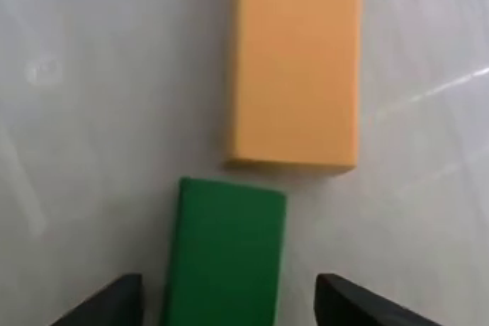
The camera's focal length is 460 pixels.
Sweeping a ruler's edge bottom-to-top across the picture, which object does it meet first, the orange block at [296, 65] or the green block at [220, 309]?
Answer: The green block
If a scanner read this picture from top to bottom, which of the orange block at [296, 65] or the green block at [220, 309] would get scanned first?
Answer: The orange block
